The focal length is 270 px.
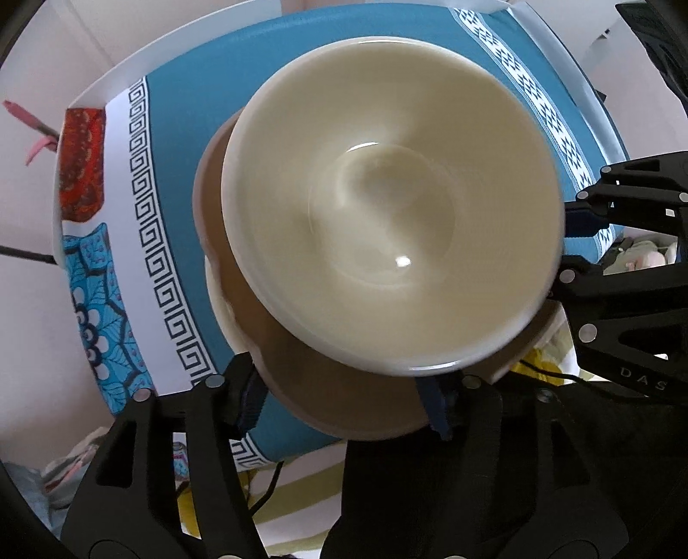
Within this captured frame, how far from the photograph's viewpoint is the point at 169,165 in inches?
7.29

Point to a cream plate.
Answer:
[217,297]

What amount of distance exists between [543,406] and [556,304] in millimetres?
64

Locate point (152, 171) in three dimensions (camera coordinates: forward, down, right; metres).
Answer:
(0.180, -0.088, -0.169)

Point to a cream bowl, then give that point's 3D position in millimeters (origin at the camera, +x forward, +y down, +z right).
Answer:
[387,207], at (137, -34, 25)

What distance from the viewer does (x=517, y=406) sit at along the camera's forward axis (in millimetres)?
75

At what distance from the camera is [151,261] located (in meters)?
0.175

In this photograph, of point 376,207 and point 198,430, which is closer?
point 198,430

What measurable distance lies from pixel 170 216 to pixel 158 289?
6.0cm

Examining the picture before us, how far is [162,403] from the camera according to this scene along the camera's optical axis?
7.4 cm

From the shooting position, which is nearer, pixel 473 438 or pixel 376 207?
pixel 473 438

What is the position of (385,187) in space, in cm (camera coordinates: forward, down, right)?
(13.6, -4.4, 2.4)

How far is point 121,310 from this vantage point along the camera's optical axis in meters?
0.166

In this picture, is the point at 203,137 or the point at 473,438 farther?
the point at 203,137

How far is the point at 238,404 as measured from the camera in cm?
7.9

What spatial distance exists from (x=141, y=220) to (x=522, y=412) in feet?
0.917

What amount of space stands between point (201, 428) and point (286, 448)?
0.448 ft

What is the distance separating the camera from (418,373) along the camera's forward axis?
0.069m

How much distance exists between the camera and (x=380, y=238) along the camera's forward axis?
136mm
